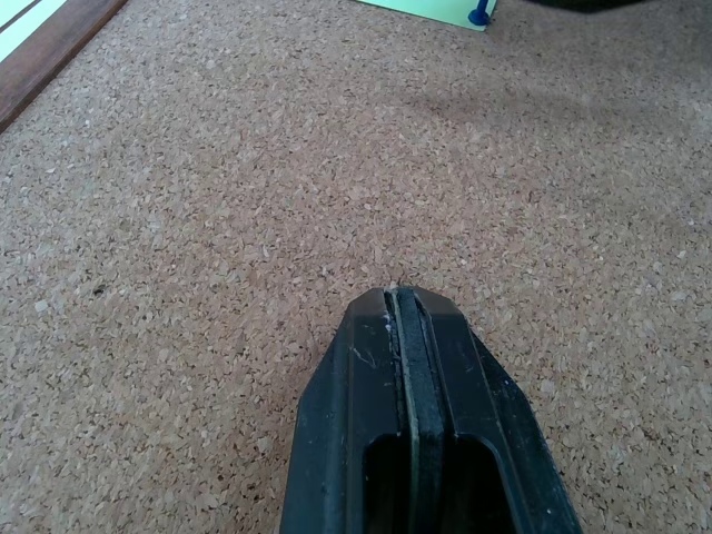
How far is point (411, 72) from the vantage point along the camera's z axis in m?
0.148

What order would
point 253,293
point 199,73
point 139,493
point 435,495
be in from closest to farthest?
point 435,495, point 139,493, point 253,293, point 199,73

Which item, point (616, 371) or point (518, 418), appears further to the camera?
point (616, 371)

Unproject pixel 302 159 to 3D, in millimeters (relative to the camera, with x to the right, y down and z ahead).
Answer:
(-16, -33, 128)

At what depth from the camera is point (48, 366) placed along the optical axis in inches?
3.86

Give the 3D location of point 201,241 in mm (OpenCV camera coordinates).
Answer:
(-41, -7, 114)

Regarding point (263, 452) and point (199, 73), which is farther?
point (199, 73)

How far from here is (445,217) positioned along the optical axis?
0.120m

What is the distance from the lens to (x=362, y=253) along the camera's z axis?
11.4 centimetres

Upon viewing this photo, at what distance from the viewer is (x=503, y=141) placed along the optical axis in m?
0.134

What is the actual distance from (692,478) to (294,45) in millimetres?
167

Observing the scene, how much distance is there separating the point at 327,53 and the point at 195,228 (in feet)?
0.265

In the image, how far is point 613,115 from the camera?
14.1cm

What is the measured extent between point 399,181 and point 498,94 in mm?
52

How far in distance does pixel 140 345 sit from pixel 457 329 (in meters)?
0.073

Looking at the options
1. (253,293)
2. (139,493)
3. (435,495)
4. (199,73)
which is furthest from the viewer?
(199,73)

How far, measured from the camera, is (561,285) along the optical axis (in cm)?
11.1

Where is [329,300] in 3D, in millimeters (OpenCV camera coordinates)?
(-7, 8, 107)

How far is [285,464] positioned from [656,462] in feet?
0.259

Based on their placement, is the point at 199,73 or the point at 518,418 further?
the point at 199,73

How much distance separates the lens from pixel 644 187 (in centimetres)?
12.7

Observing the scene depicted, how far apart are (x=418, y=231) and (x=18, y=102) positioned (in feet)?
0.434

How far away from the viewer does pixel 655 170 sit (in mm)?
130
